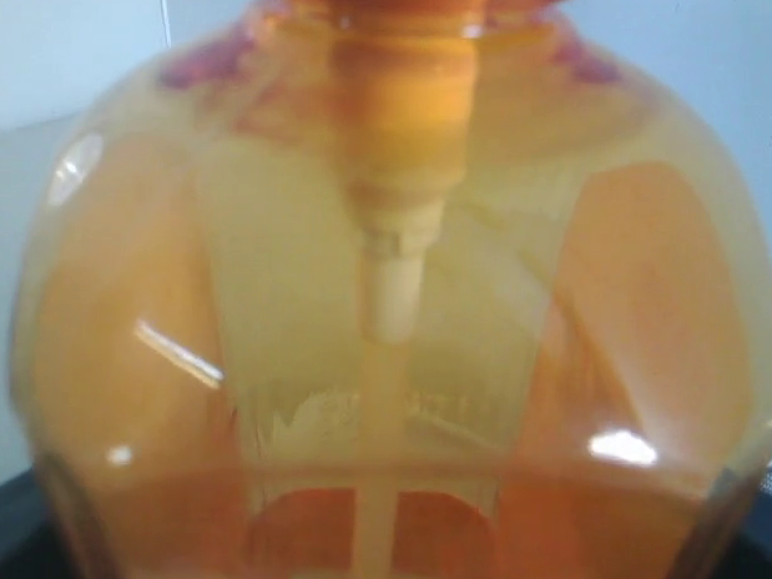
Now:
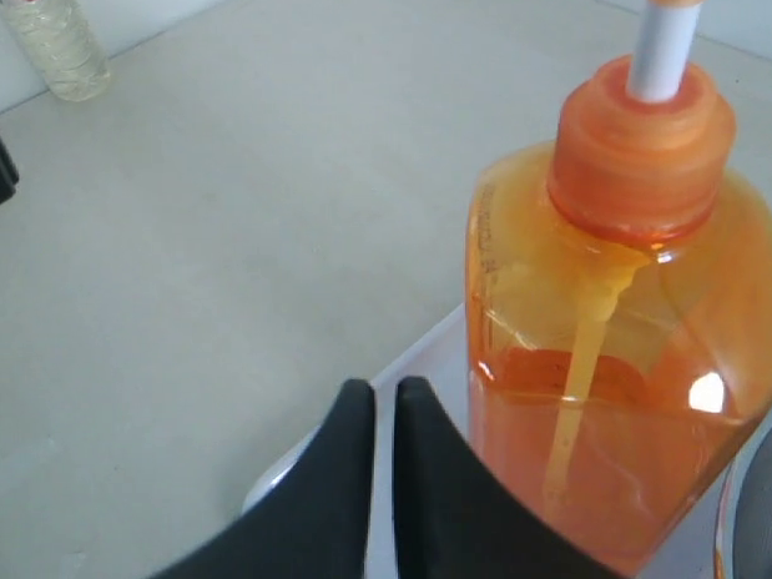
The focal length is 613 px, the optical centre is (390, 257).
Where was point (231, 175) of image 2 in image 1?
out of view
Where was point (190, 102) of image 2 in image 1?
out of view
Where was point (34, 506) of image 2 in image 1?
out of view
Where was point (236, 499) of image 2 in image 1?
out of view
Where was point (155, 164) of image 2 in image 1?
out of view
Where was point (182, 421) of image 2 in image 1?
out of view
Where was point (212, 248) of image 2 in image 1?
out of view
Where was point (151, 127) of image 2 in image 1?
out of view
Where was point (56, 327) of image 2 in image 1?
out of view
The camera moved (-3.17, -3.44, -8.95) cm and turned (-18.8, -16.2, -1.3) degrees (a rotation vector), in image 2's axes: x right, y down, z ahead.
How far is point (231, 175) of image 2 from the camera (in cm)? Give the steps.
Match in image 1: out of view, so can't triangulate
Depth by eye: about 51.2 cm
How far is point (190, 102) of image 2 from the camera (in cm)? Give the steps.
Match in image 1: out of view, so can't triangulate
Depth by eye: about 59.0 cm
